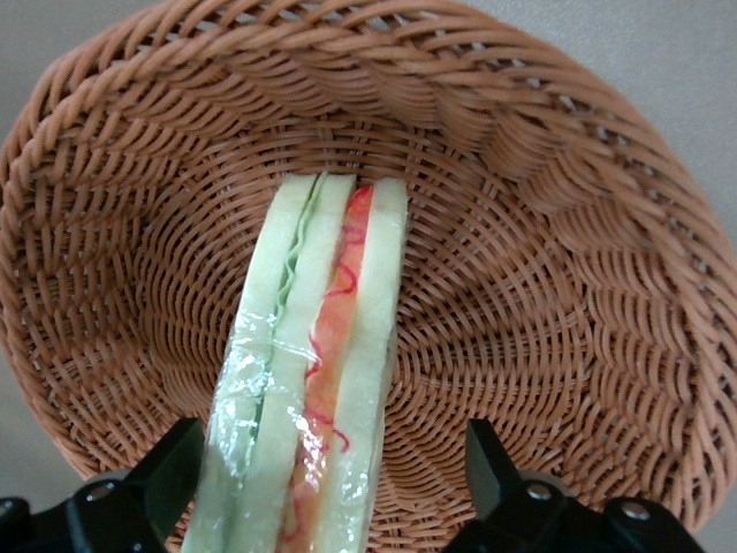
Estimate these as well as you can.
1. Up or down in my own frame, to aim at the sandwich at x=317, y=379?
up
2. What three-part shift, in the hand's frame, reaches the basket at x=552, y=230?
right: 8.0 centimetres, up: 7.0 centimetres and forward: 1.6 centimetres
3. What is the depth value of the sandwich at x=317, y=379?
around 13.2 centimetres
4. How far is the sandwich at x=317, y=379 displaced sideways from the gripper fingers?
left: 0.4 centimetres
